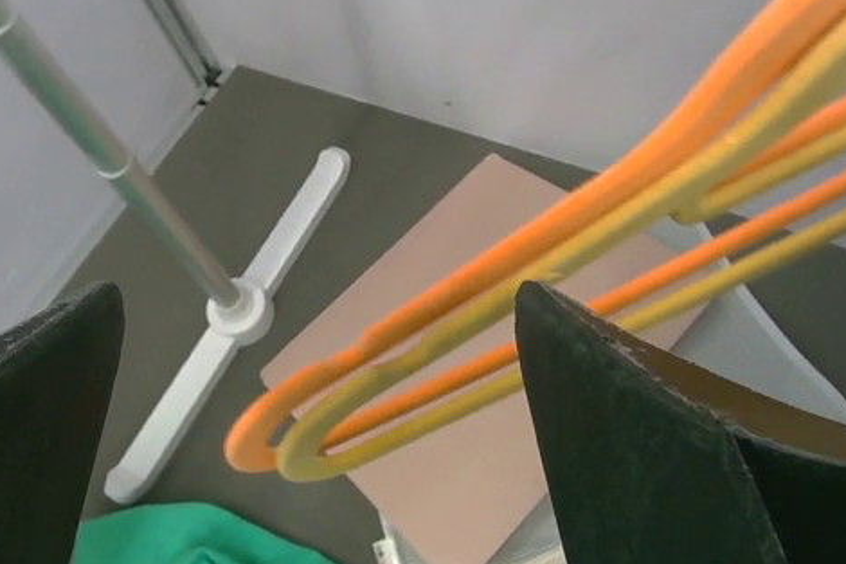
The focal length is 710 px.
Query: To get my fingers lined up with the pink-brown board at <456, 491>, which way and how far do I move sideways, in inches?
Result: 3.6 inches to the right
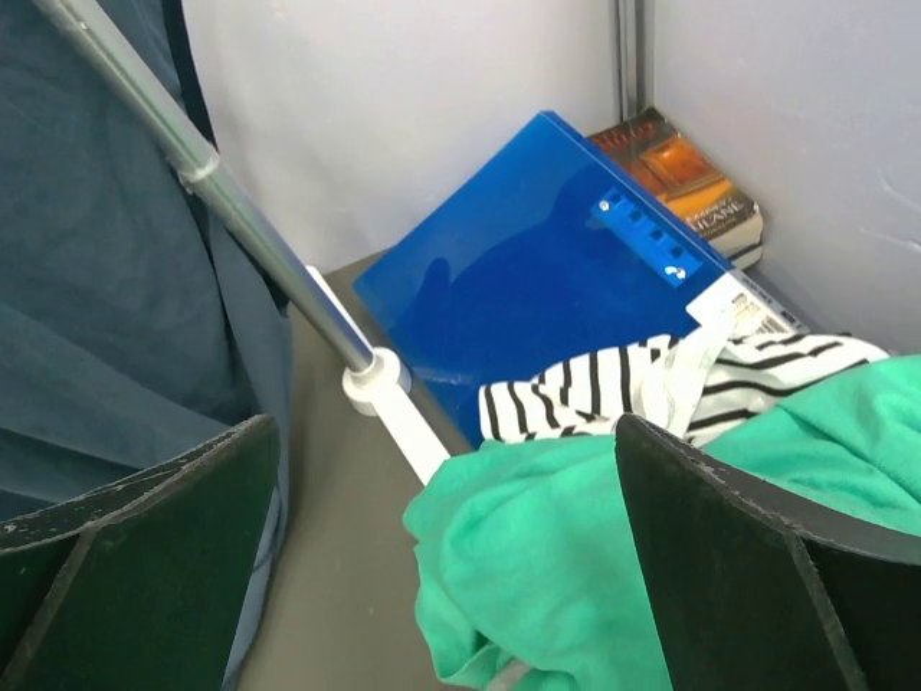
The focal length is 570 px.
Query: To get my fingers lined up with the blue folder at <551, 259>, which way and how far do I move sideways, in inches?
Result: 3.3 inches to the right
